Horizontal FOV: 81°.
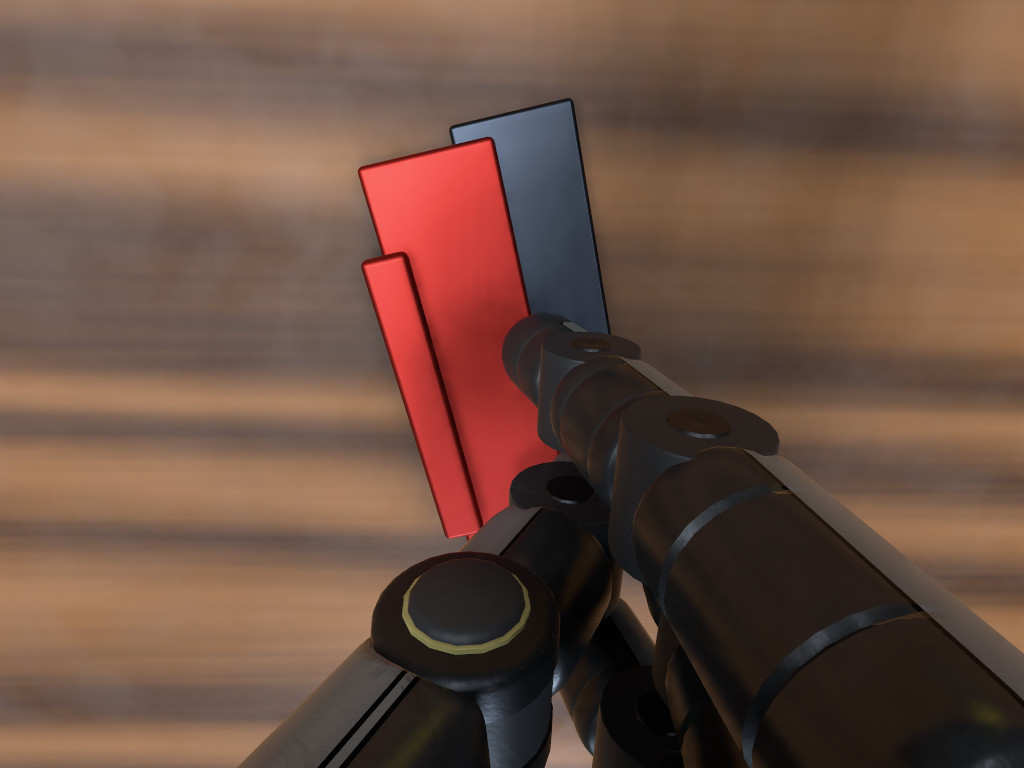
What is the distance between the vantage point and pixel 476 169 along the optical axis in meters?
0.171

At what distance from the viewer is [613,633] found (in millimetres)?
132

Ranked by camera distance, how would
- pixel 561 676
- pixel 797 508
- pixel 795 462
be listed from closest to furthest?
pixel 797 508
pixel 561 676
pixel 795 462

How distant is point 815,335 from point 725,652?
16.6cm

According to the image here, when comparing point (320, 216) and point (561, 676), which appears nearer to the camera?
point (561, 676)

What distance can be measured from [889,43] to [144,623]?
31.7 cm

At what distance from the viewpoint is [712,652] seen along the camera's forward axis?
0.205ft

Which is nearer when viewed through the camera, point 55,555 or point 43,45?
point 43,45

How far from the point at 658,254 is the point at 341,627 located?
18.4cm

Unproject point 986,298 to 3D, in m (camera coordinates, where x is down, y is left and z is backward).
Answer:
(-0.028, -0.156, -0.198)

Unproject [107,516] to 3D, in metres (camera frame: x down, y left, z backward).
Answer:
(0.047, 0.144, -0.213)

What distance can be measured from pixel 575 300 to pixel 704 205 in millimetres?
48

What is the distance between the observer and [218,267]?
0.183 m

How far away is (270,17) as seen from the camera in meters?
0.159

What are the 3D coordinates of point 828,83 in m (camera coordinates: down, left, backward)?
(-0.086, -0.090, -0.171)

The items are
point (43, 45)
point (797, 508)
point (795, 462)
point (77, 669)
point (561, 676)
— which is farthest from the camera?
point (77, 669)

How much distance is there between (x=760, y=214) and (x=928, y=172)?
0.169 feet

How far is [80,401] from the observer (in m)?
0.197

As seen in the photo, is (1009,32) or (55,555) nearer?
(1009,32)

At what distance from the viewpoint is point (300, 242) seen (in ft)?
0.594

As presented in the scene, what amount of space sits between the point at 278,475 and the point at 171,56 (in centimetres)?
13.0

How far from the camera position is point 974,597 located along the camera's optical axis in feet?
0.805

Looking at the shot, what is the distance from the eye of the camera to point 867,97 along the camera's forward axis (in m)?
0.173
